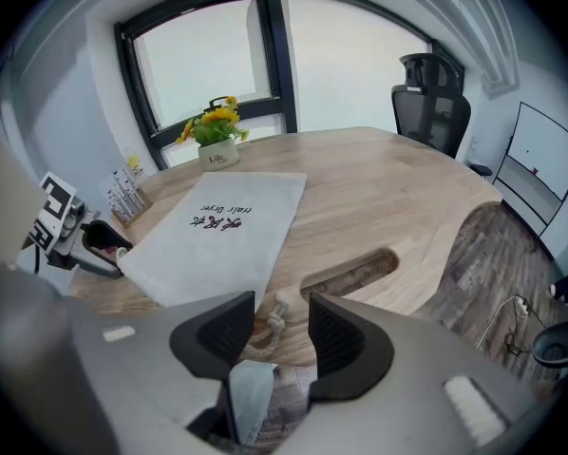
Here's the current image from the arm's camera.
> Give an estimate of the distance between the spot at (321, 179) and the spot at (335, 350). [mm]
276 mm
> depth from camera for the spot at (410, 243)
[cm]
14.9 cm
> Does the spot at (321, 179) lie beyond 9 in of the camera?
Yes
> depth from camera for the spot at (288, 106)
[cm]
71.2 cm
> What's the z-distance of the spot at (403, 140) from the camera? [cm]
47.7 cm
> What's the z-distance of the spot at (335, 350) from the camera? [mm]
72 mm
